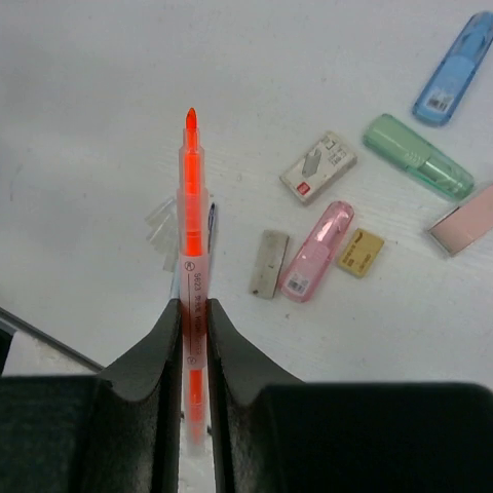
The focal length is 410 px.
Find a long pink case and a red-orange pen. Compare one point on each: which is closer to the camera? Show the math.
Long pink case: at (479, 216), depth ~ 25.7 cm
Red-orange pen: at (191, 195), depth ~ 12.4 cm
Depths: 12.4 < 25.7
Answer: red-orange pen
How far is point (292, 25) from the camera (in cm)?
34.4
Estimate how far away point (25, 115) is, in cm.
44.2
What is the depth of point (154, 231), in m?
0.38
